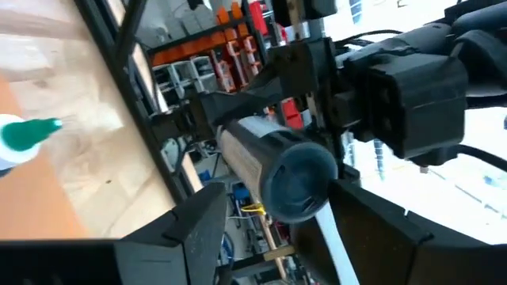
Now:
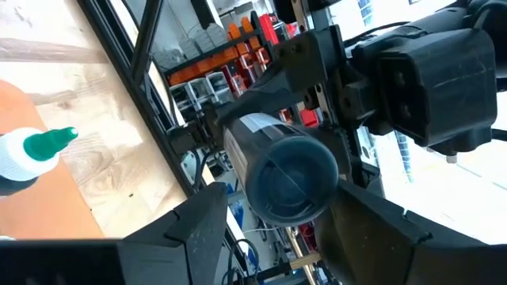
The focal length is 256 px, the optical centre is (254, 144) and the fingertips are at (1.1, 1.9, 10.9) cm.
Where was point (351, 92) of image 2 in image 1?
[339, 102]
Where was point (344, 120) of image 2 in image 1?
[331, 126]
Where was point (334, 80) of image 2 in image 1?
[324, 88]
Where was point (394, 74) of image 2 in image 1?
[380, 90]
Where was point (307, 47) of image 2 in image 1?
[301, 56]
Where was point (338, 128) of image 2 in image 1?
[325, 133]
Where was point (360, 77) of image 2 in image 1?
[349, 88]
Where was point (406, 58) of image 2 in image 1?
[391, 80]
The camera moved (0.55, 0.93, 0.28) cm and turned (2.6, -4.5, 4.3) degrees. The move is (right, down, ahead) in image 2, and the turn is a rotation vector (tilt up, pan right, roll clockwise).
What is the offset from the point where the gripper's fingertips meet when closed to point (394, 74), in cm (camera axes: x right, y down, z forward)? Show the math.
Same point in image 1: (380, 90)
Lens distortion: small
Without the rotation = (380, 90) rotated by (-2.6, 4.5, -4.3) degrees = (400, 90)
Parallax in y = 90 - 74 = 16 px
Pixels from centre = 90 - 144 = -54 px
Depth = (focal length · move down - pixels from centre · move ahead) / parallax = (256 · 0.93 - (-54) · 0.28) / 16 = (238.08 - (-15.12)) / 16 = 253.2 / 16 = 15.8 cm
Right of the camera = (x - centre x) · depth / focal length = (394 - 254) · 15.8 / 256 = 8.6 cm
Down from the camera = (y - centre y) · depth / focal length = (74 - 144) · 15.8 / 256 = -4.3 cm
From the fingertips = (right, down, depth) - fingertips = (8.6, -4.3, 15.8) - (1.1, 1.9, 10.9) = (7.5, -6.2, 4.9) cm
Is that point where the fingertips would close? no
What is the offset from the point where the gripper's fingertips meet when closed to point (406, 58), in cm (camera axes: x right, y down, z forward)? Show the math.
Same point in image 1: (391, 80)
Lens distortion: small
Without the rotation = (391, 80) rotated by (-2.6, 4.5, -4.3) degrees = (411, 78)
Parallax in y = 78 - 58 = 20 px
Pixels from centre = 78 - 144 = -66 px
Depth = (focal length · move down - pixels from centre · move ahead) / parallax = (256 · 0.93 - (-66) · 0.28) / 20 = (238.08 - (-18.48)) / 20 = 256.56 / 20 = 12.8 cm
Right of the camera = (x - centre x) · depth / focal length = (406 - 254) · 12.8 / 256 = 7.6 cm
Down from the camera = (y - centre y) · depth / focal length = (58 - 144) · 12.8 / 256 = -4.3 cm
From the fingertips = (right, down, depth) - fingertips = (7.6, -4.3, 12.8) - (1.1, 1.9, 10.9) = (6.5, -6.2, 1.9) cm
Is that point where the fingertips would close? no
